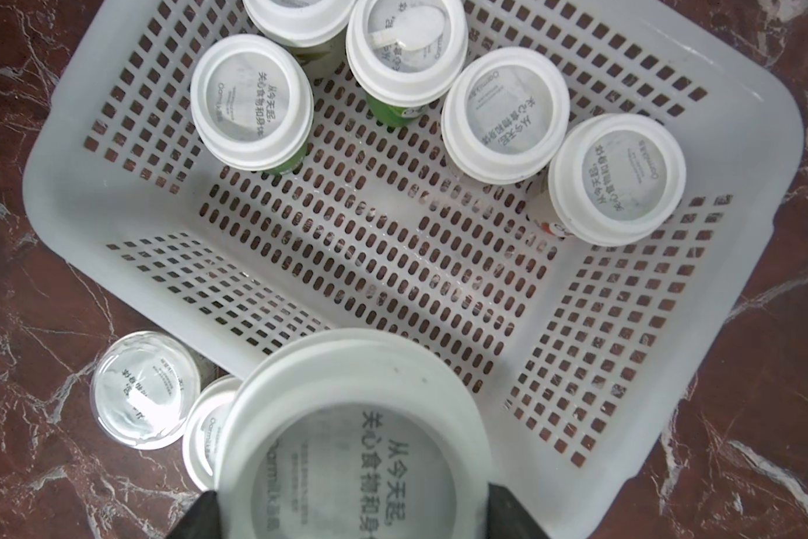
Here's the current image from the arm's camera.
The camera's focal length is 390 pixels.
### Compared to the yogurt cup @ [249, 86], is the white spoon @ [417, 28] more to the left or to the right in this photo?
Right.

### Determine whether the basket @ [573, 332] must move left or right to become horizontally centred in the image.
Left.

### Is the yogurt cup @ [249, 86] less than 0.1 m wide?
Yes.

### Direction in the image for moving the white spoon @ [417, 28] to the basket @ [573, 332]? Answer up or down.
Down.

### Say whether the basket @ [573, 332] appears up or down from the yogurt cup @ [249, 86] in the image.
Down.

